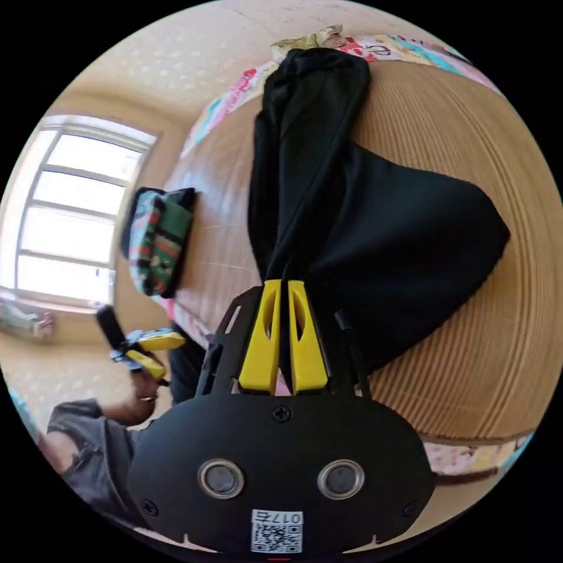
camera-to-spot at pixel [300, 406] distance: 4.6 centimetres.
